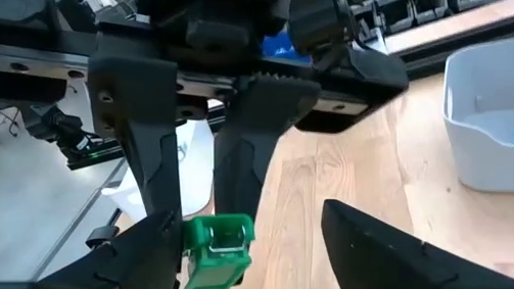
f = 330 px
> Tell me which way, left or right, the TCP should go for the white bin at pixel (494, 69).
Right
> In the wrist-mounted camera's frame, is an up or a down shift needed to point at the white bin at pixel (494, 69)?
Up
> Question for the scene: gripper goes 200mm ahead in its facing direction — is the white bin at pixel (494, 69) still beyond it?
Yes
